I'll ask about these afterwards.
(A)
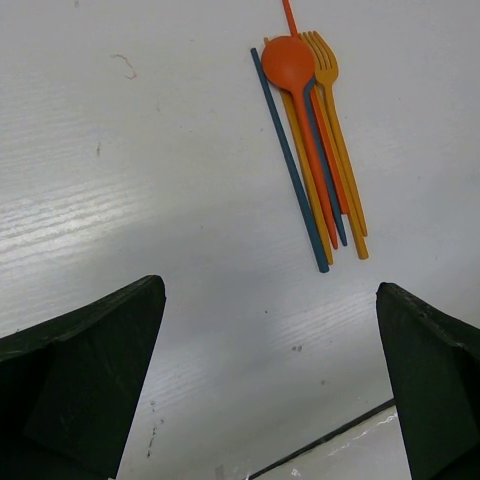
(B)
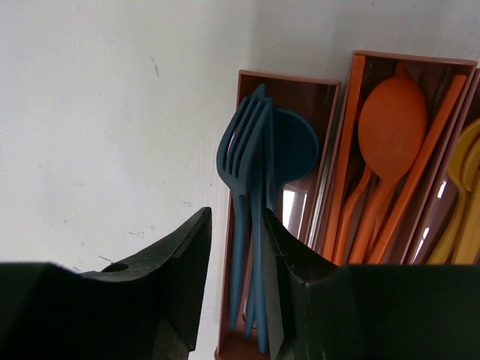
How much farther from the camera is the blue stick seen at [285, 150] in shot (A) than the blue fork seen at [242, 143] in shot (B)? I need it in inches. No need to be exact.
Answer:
7 inches
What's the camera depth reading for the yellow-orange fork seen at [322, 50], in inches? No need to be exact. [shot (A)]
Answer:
around 12 inches
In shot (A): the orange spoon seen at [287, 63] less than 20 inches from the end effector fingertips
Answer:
yes
